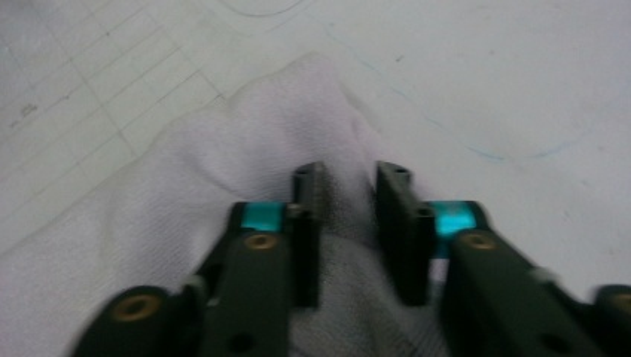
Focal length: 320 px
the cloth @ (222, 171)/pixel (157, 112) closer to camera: cloth @ (222, 171)
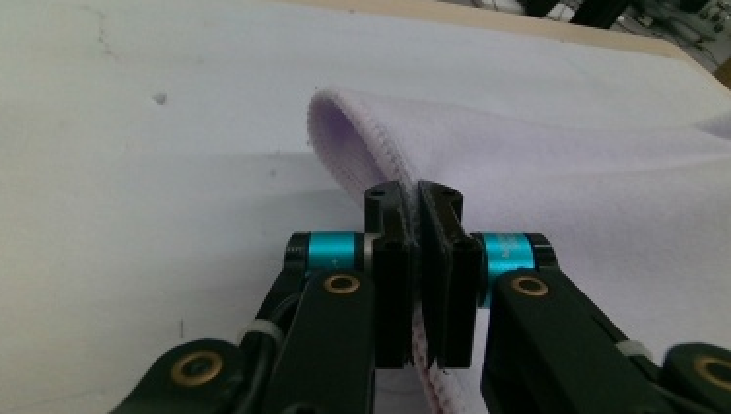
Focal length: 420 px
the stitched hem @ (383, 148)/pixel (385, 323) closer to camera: pixel (385, 323)
